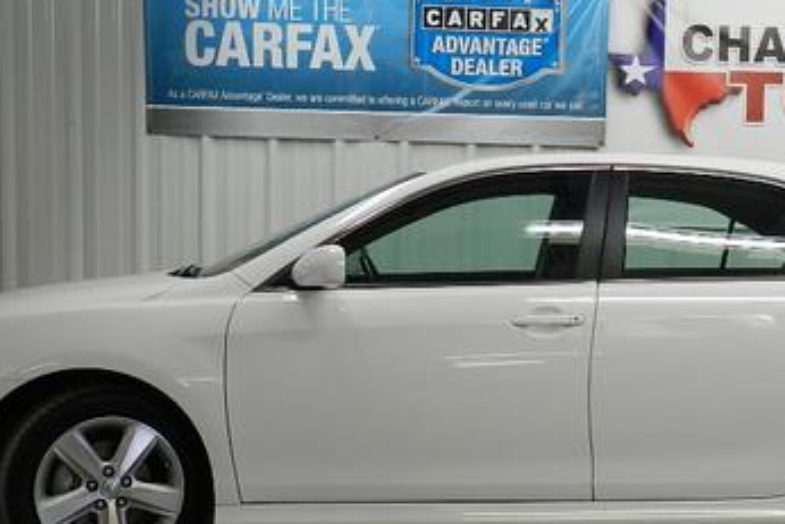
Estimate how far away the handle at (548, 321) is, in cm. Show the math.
Opposite edges: (511, 322), (584, 320)
Actual size ~ 24.1 cm
Size in pixels = sqrt((584 - 511)**2 + (322 - 320)**2) = 73 px
Focal length ~ 1590 px
Distance = focal length * actual size / size in pixels = 1590 * 24.1 / 73 = 524.9 cm
